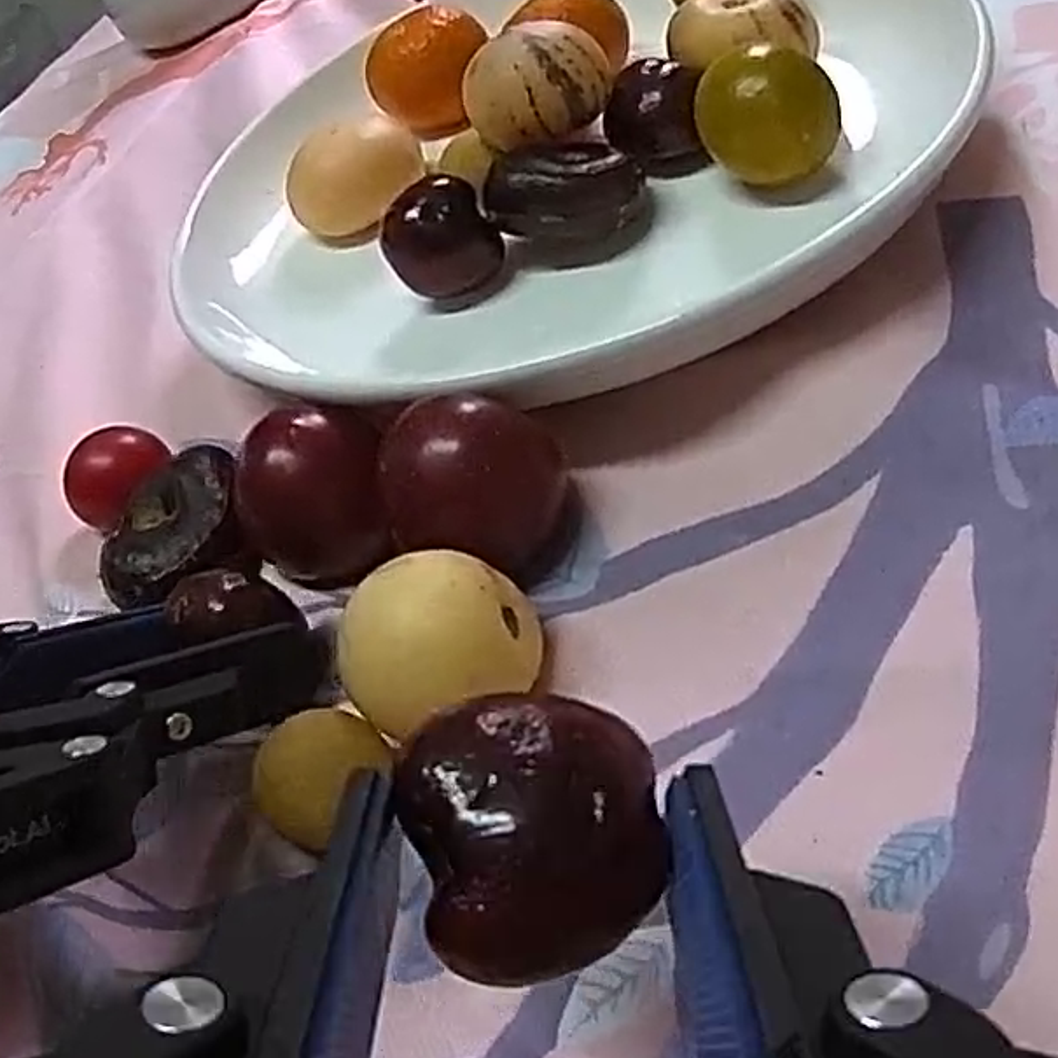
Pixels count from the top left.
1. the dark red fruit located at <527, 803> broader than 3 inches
No
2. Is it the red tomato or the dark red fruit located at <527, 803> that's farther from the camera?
The red tomato
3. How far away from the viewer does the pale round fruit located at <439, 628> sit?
About 7.5 inches
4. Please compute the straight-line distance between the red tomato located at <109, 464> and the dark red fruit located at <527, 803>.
About 8.2 inches
